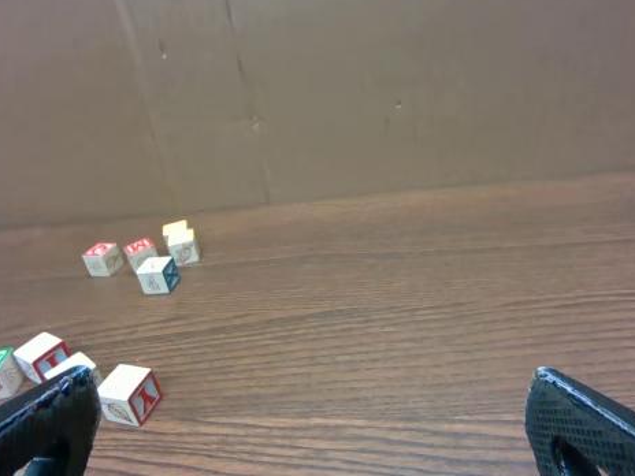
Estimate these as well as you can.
1. If you swept your gaze across the photo from one side edge to the other, which edge, left or right, should you start from to reach the white block seen at (44, 352) as early as possible?
left
2. Moving a pointer rightward across the image, is the white block seen at (44, 352) reached after the pale wooden block seen at (156, 272)?
no
3. If the camera fired its flash, would the pale wooden block seen at (156, 272) catch less of that light than the whitish block seen at (129, 391)?
yes
4. Which direction should the pale wooden block seen at (156, 272) be pushed, away from the camera or toward the camera, so it ends up the same distance from the lens as the whitish block seen at (129, 391)?
toward the camera
5. Suppose a fan blew on the pale wooden block seen at (156, 272) from the side that faces the centre of the picture. Which way would it get pushed, right or left?
left
6. Would shifting the gripper to the right, as the camera sees it, shrink its sideways misalignment with the whitish block seen at (129, 391)?
no
